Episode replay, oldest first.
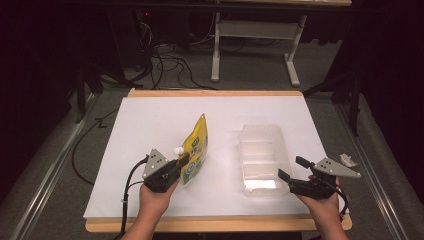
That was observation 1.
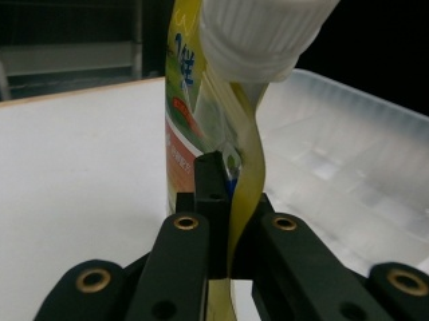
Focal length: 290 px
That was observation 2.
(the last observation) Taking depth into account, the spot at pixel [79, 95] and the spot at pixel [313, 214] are 36.8 centimeters apart.
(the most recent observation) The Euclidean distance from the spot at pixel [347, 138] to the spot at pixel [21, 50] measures 153.8 centimeters.
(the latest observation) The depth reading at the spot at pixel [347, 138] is 36.7 centimeters.
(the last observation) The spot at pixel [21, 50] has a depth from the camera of 131.9 centimeters.
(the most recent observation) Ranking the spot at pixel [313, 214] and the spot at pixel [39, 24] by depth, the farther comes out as the spot at pixel [39, 24].
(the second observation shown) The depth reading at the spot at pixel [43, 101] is 39.6 centimeters.
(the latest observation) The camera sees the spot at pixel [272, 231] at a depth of 7.0 centimeters.
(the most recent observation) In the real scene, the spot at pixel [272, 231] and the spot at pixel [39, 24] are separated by 166.7 centimeters, point to point.
